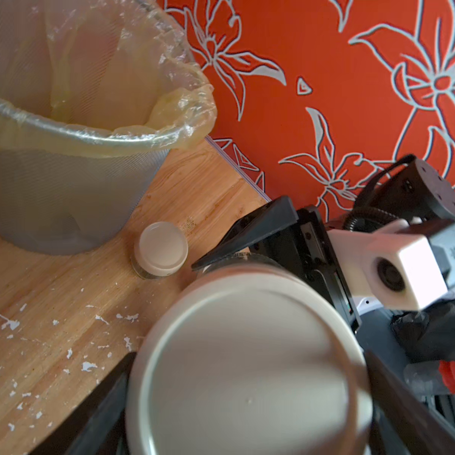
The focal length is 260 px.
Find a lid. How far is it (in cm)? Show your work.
Location: (159, 248)
Opposite edges: (142, 268), (180, 230)
Apparent size = sqrt((180 - 142)**2 + (268 - 230)**2) = 54 px
Actual size ~ 8.2 cm
Distance from the camera = focal length * actual size / apparent size = 260 * 8.2 / 54 = 39.5 cm
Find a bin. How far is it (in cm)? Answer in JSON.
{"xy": [58, 93], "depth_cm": 39.1}
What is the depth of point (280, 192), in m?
0.821
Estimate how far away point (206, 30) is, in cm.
65.7
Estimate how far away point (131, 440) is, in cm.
7.9
